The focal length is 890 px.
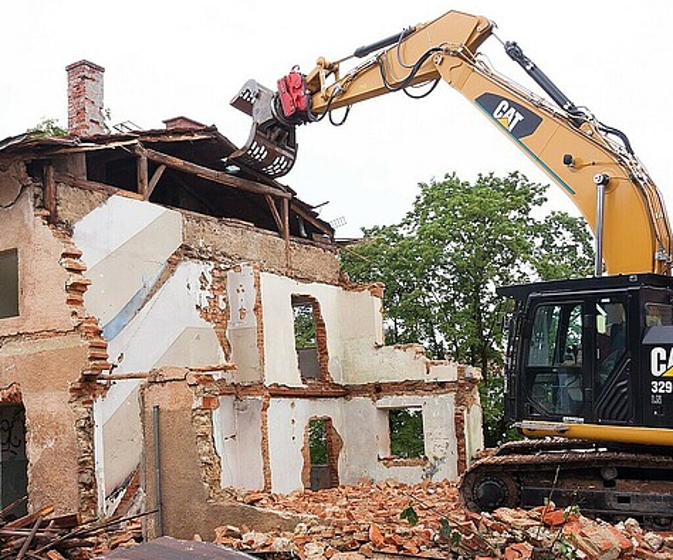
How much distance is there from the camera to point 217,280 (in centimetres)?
1577

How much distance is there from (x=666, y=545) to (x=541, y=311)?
280cm

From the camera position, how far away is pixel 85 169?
14.0 meters

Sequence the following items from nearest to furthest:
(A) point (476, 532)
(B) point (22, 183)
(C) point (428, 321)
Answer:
1. (A) point (476, 532)
2. (B) point (22, 183)
3. (C) point (428, 321)

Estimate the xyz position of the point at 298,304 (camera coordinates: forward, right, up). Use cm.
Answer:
(1898, -80, -52)

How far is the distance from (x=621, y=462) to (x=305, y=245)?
9804 millimetres

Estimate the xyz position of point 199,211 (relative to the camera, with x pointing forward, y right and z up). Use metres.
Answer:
(17.36, -2.68, 1.33)

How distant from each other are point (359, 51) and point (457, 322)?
1174 cm

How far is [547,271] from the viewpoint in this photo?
76.5 feet

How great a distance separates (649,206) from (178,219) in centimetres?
801

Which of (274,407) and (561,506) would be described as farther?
(274,407)

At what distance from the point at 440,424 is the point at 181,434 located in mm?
8025

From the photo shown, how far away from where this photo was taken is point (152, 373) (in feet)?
36.9

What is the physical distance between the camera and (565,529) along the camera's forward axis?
862 cm

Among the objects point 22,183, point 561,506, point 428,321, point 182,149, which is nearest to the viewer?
point 561,506

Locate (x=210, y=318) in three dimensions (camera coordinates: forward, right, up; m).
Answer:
(15.52, -2.20, -0.67)

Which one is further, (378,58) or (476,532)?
(378,58)

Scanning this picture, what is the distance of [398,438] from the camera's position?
2396 cm

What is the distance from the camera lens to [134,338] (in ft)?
45.2

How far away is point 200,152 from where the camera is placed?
16298 mm

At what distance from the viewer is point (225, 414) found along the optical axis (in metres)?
15.4

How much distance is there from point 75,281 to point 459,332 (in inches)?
524

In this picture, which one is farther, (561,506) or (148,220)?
(148,220)
